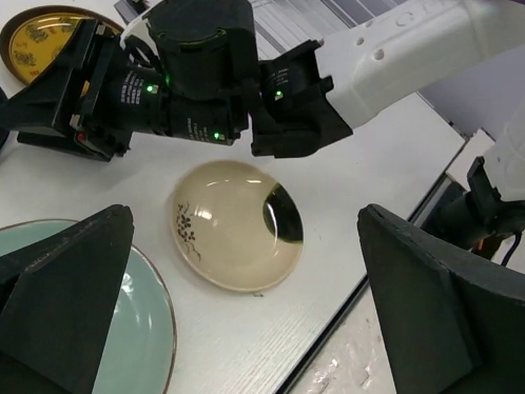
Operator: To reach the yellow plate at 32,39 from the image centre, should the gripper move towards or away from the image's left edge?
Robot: towards
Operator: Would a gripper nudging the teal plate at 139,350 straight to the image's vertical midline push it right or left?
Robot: right
